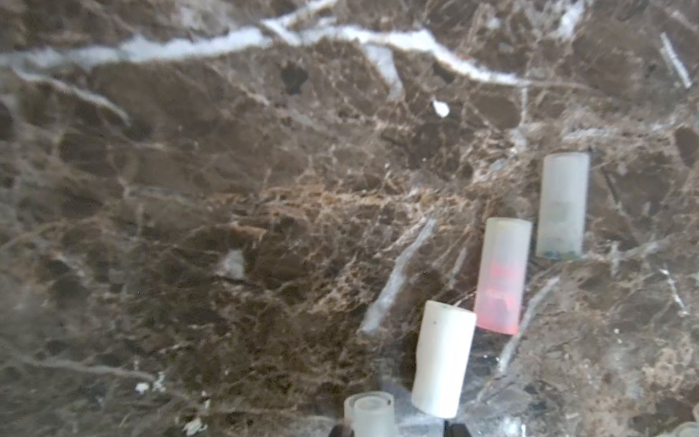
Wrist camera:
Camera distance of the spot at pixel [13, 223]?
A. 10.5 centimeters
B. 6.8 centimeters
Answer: A.
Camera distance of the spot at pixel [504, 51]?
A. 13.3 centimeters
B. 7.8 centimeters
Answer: A.
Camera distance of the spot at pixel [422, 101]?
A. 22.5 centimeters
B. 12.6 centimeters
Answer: B.
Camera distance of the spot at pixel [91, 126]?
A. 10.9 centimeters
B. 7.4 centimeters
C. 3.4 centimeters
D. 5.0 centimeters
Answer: A.
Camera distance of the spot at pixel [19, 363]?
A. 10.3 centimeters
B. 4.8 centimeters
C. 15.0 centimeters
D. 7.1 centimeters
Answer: A.
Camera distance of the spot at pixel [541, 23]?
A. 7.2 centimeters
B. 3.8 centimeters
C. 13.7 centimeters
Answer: C.
